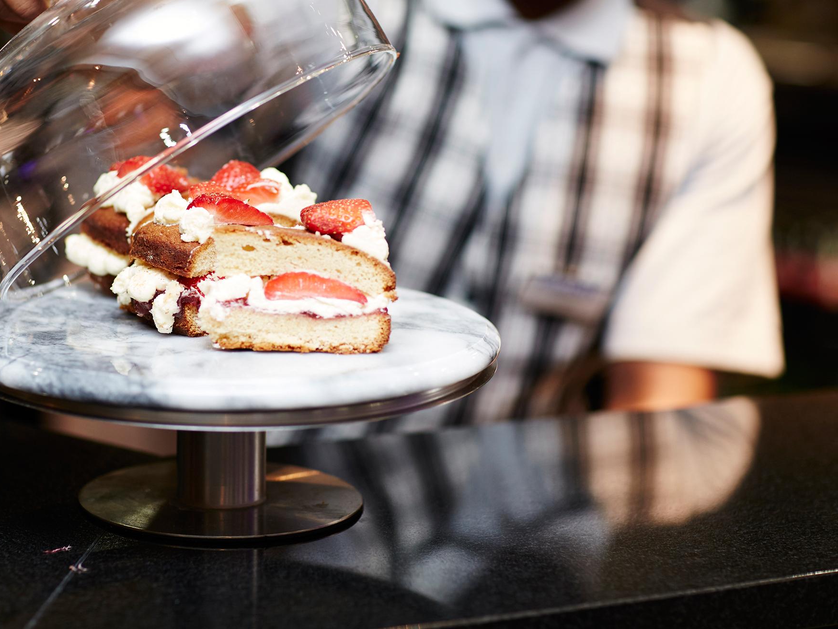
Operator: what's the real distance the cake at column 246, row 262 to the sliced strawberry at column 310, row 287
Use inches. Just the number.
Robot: 1.4
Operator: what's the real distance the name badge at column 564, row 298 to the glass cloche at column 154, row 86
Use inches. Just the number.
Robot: 28.3
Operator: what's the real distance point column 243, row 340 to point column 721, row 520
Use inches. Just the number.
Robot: 11.3
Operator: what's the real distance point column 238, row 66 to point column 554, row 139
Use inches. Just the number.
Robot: 26.6
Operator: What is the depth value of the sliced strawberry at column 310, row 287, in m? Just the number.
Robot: 0.796
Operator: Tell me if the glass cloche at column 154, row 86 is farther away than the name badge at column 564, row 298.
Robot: Nope.
